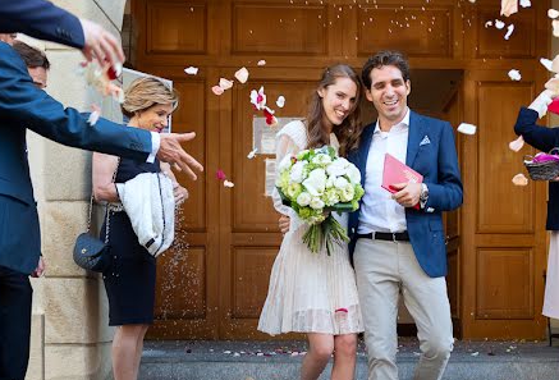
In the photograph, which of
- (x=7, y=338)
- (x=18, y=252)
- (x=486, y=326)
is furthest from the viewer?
(x=486, y=326)

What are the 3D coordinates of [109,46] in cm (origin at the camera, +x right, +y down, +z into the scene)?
(-46, -39, 265)

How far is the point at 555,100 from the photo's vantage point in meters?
6.17

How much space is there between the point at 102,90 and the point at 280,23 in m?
6.01

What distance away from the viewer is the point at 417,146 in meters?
4.87

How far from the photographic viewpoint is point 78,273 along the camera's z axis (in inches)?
213

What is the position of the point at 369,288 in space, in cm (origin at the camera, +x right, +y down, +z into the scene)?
(45, 50, 478)

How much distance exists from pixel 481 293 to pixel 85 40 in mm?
6827

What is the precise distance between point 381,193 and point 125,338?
1563 millimetres

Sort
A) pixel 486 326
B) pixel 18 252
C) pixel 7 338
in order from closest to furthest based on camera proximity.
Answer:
pixel 18 252, pixel 7 338, pixel 486 326

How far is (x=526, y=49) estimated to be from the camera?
29.6ft

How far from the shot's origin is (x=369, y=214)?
192 inches

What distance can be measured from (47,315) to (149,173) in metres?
1.04

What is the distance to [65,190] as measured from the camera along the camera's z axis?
543 cm

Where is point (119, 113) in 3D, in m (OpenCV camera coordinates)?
(-1.03, -0.50, 6.28)

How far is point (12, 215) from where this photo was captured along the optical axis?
3681mm

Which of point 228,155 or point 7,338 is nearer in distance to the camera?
point 7,338

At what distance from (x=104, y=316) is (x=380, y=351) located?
189 centimetres

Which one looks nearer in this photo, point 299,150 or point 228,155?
point 299,150

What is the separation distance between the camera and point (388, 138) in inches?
196

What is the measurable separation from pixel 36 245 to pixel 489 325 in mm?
5869

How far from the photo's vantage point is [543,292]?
890 cm

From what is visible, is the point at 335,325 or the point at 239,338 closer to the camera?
the point at 335,325
